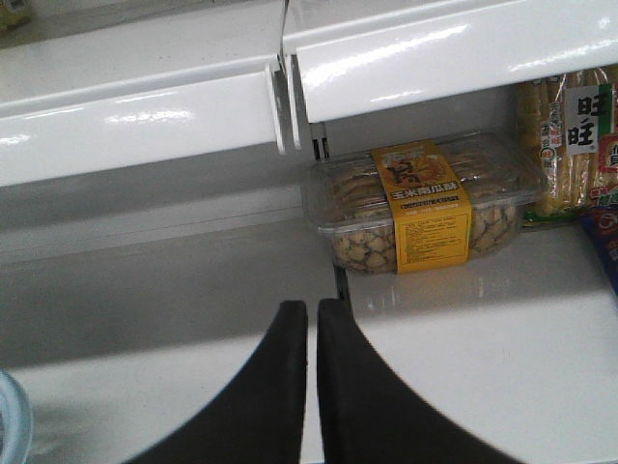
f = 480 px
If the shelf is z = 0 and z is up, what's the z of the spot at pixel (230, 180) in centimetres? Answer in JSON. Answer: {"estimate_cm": 7.3}
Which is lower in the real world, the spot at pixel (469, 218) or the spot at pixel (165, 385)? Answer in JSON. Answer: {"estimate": "spot at pixel (165, 385)"}
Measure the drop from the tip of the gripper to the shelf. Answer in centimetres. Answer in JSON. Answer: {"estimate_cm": 26.4}
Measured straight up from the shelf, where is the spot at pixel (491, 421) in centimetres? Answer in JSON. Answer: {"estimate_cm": 0.0}
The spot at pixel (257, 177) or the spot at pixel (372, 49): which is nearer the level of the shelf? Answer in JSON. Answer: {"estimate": "spot at pixel (257, 177)"}
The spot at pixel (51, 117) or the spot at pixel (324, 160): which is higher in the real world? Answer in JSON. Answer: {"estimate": "spot at pixel (51, 117)"}
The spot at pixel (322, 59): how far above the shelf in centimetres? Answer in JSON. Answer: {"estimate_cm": 30.2}
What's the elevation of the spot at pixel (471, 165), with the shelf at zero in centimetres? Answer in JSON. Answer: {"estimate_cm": 8.6}
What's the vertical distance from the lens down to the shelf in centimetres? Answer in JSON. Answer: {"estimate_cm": 35.5}
